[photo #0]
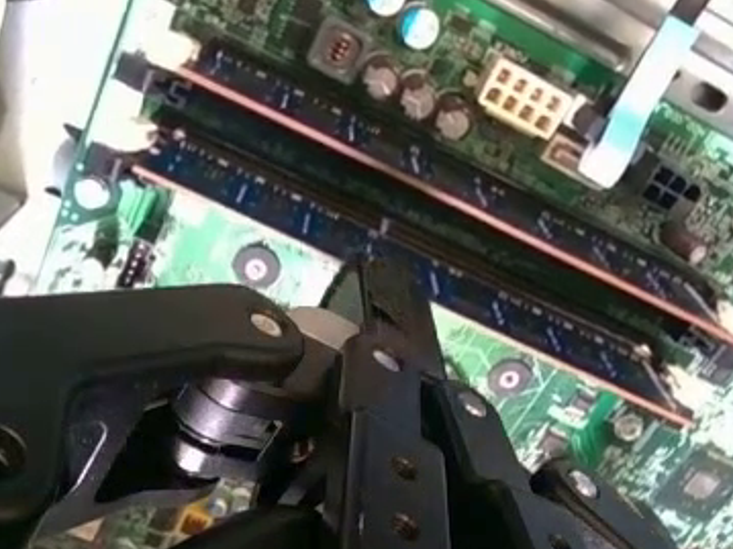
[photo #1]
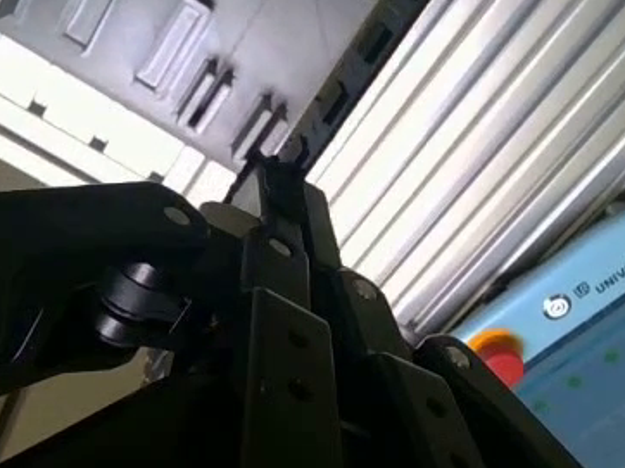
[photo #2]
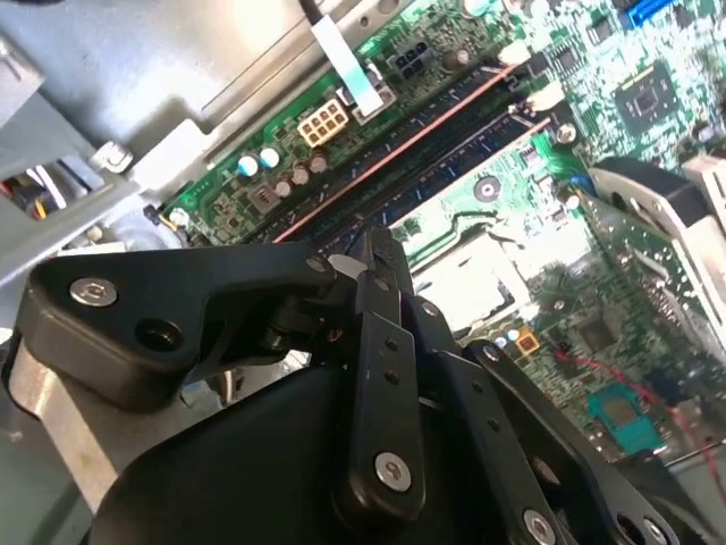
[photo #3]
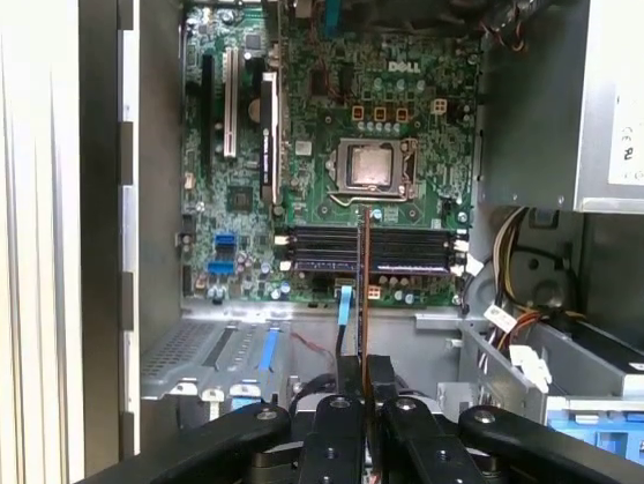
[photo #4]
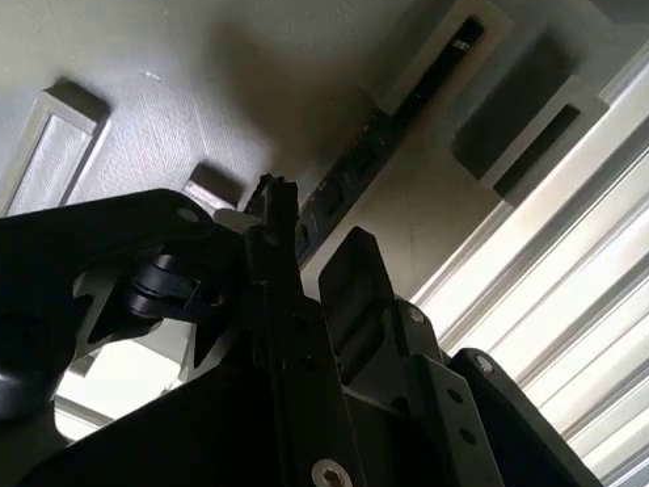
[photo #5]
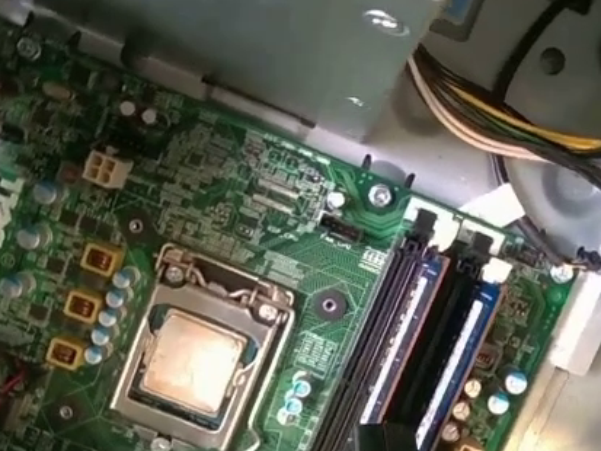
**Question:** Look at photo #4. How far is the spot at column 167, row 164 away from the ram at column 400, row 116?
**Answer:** 73 mm

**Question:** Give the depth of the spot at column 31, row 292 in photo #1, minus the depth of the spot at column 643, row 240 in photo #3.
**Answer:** -228 mm

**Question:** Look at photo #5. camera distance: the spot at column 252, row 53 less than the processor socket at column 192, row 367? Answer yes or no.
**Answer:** yes

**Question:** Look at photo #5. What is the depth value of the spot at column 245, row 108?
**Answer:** 210 mm

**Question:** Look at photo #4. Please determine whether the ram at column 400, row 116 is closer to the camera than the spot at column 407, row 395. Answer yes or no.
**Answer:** no

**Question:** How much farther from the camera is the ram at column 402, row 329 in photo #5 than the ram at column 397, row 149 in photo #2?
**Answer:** 27 mm

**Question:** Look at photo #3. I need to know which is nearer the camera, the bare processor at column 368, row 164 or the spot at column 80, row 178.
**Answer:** the spot at column 80, row 178

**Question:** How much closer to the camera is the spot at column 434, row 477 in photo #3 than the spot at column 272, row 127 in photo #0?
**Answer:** 102 mm

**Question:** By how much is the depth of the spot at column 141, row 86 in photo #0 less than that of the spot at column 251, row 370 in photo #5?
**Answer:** 39 mm

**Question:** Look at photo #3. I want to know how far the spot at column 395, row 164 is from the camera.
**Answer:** 378 mm

